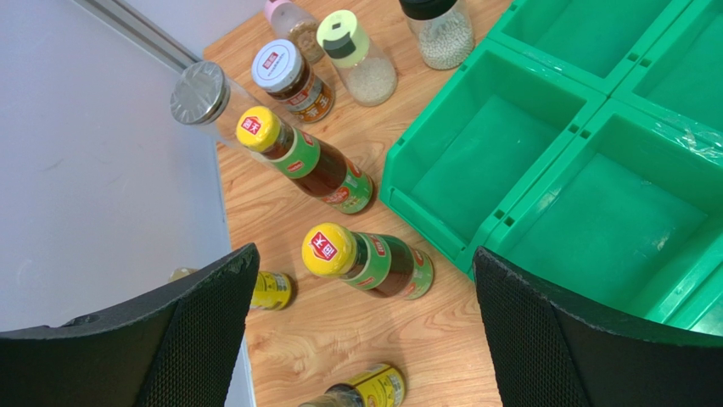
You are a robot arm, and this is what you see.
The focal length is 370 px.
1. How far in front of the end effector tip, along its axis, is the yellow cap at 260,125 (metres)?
About 0.132 metres
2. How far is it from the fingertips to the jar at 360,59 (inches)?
About 11.8 inches
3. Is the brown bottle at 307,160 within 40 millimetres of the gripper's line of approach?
No
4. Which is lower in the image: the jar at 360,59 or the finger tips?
The finger tips
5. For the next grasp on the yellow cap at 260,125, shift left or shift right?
Left
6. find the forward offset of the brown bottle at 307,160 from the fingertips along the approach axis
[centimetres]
About 14.4 centimetres
